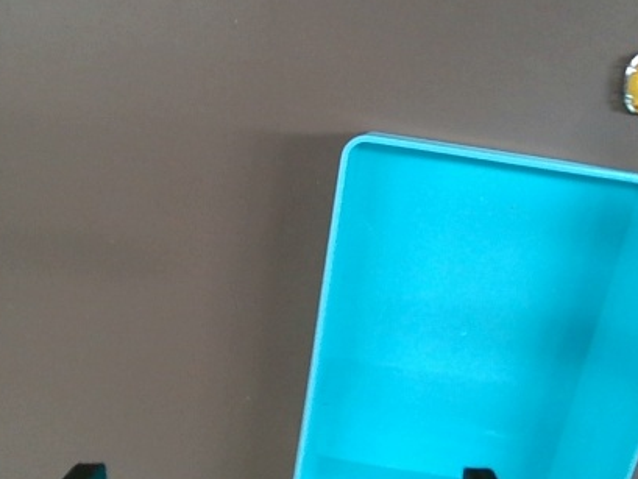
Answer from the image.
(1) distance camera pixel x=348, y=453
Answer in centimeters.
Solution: 54.6 centimeters
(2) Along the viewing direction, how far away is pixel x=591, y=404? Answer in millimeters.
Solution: 485 millimeters
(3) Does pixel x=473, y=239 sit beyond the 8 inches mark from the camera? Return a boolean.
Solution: True
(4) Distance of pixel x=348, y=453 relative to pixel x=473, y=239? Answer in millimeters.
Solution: 227 millimeters
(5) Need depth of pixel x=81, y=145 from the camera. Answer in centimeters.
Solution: 48.7 centimeters
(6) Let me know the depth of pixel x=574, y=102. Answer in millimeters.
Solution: 453 millimeters
